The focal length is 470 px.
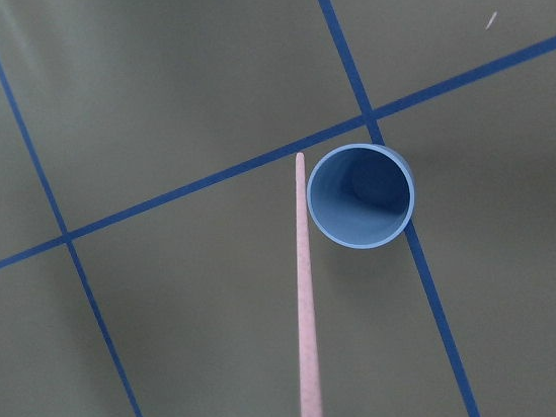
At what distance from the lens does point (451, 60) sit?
402mm

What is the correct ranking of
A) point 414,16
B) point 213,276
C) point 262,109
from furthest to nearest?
point 213,276 > point 262,109 > point 414,16

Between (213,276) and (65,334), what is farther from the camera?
(65,334)

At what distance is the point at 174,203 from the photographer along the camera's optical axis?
1.717ft

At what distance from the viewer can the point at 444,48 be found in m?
0.402

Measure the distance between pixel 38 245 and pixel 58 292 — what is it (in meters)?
0.066

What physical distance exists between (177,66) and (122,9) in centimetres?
9.0

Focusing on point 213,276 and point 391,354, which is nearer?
point 391,354

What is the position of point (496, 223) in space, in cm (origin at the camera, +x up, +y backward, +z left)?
(-1.3, -41.4, -19.2)

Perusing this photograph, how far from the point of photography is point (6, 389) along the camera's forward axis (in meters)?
0.683

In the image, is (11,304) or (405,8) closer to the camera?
(405,8)

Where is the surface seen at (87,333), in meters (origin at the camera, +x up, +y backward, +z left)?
(-0.162, -0.606, 0.247)

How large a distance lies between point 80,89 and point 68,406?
0.429m

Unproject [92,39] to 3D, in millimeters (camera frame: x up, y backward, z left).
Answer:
(188, -520, 207)

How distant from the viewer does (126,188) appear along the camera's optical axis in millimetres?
542

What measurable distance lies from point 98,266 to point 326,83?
35.6 cm

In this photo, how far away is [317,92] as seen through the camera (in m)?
0.446

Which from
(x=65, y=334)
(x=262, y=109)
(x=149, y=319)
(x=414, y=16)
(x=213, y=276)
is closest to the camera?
(x=414, y=16)

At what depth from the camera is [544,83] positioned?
382 mm

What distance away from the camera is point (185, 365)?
0.561 m

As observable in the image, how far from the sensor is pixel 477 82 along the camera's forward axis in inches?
15.67

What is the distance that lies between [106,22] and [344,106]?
11.07 inches

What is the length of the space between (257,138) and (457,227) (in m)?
0.209
